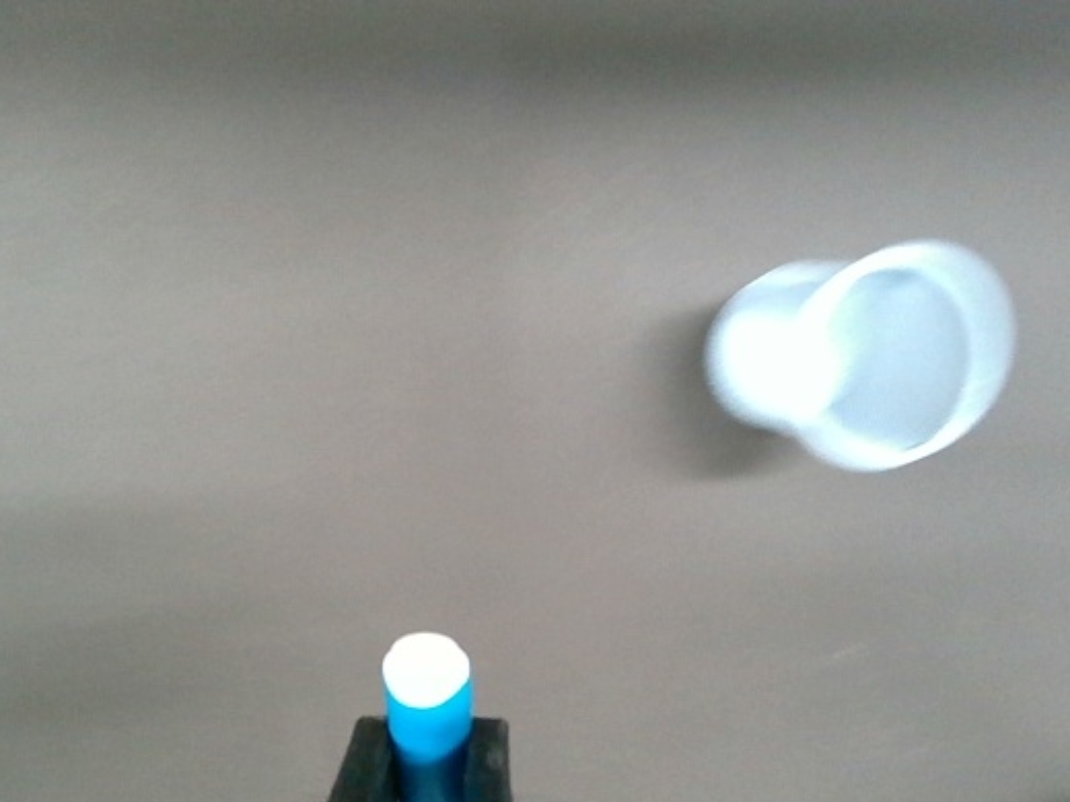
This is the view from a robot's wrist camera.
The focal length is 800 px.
Would a ruler show the blue cup near column 873, row 360 as wider than 0.2 m? True or false? False.
Depth check: which is nearer the camera, the blue cup near column 873, row 360 or the blue marker near column 426, row 792? Reply in plain English. The blue marker, it seems.
Roughly how far is the blue marker near column 426, row 792 from the blue cup near column 873, row 360 in the actual scene? Reply in plain English. I get 0.344 m.
